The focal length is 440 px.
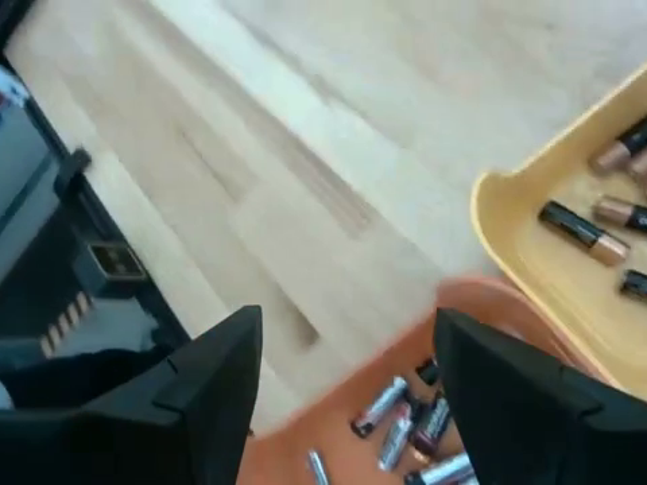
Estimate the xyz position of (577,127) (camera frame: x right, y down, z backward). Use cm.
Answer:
(13.3, -6.0, -23.1)

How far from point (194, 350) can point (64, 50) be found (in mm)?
588

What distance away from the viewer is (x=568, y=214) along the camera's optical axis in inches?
10.07

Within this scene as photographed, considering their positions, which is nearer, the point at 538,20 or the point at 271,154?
the point at 538,20

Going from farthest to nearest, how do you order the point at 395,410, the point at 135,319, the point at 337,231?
the point at 135,319 → the point at 337,231 → the point at 395,410

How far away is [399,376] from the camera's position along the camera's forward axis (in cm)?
28.8

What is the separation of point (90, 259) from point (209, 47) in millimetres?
226

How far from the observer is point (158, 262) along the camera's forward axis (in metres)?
0.396

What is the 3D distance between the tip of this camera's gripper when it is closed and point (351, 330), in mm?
206

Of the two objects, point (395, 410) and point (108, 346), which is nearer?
point (395, 410)

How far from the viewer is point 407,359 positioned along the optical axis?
28.3cm

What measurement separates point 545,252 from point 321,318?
154mm

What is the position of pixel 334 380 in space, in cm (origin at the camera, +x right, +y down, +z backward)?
(0.8, 9.8, -31.0)

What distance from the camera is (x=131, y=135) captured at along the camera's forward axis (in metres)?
0.442

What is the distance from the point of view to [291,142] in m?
0.358

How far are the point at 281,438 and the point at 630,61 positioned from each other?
1.048 ft

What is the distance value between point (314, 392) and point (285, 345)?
0.135 ft

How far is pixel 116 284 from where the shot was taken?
0.363 m

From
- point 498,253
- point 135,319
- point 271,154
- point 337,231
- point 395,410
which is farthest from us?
point 135,319

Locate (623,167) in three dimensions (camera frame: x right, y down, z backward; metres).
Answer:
(0.172, -0.043, -0.254)

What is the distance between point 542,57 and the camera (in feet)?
0.948

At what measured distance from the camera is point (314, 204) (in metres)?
0.339

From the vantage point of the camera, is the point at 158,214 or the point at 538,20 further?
the point at 158,214

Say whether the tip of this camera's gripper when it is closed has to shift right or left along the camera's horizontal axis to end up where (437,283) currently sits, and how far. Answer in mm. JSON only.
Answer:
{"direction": "right", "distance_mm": 68}

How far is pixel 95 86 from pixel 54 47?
113 mm

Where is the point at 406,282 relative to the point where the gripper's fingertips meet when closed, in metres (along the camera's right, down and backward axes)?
(0.049, 0.008, -0.191)

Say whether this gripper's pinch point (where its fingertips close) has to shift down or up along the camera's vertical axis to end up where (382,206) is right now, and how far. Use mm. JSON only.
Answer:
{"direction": "up", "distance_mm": 45}
